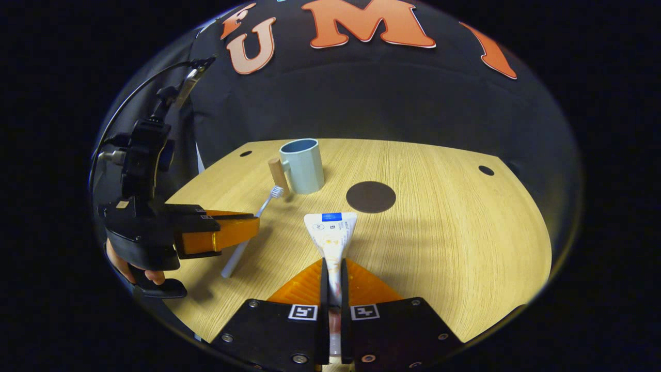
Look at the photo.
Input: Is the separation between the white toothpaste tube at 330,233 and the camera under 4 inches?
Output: No.
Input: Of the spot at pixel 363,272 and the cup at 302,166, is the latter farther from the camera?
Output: Yes.
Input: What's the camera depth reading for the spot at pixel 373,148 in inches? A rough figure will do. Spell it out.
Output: Nineteen inches.
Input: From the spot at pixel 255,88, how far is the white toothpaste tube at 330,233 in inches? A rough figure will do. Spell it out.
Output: Twenty-seven inches.
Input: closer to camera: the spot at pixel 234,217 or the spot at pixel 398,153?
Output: The spot at pixel 234,217.
